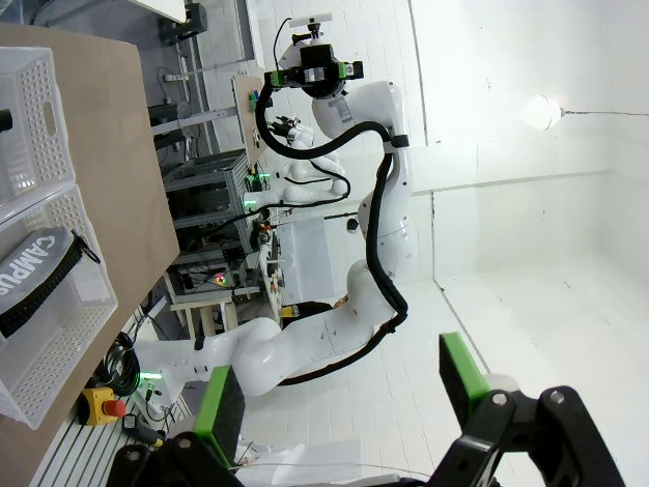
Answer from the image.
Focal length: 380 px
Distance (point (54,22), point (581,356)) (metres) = 4.5
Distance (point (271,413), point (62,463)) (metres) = 3.1
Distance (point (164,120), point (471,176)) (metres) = 3.3
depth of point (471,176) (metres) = 4.1
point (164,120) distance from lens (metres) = 2.4
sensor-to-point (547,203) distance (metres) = 4.3
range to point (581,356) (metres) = 3.0
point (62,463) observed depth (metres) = 0.5
